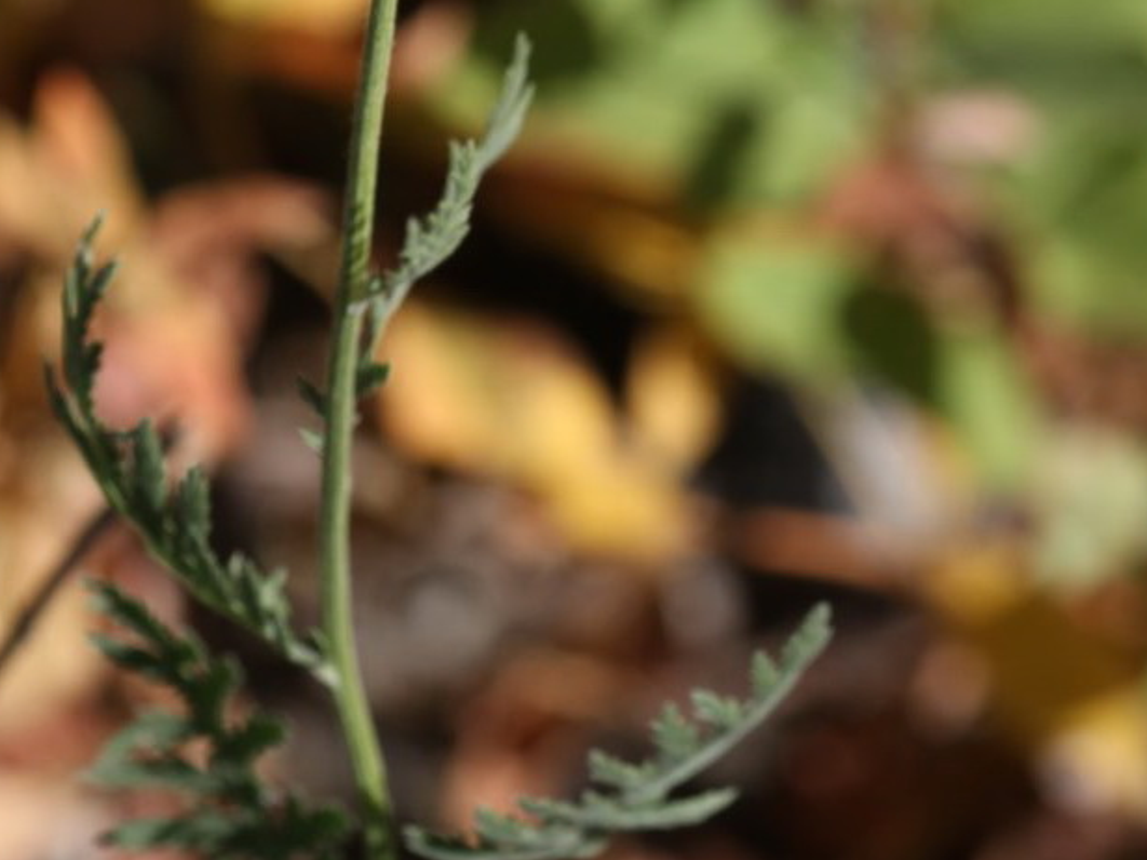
From where the picture was taken, the fern-like leaf at pixel x=161, y=490 is about 570 millimeters away.
A ruler laid along the fern-like leaf at pixel x=161, y=490 would read about 69 millimeters.
Relative to the camera, the green stem at pixel x=369, y=777 sits at a depth of 616 millimeters.
Edge to edge, the fern-like leaf at pixel x=161, y=490 spans 13 millimeters.
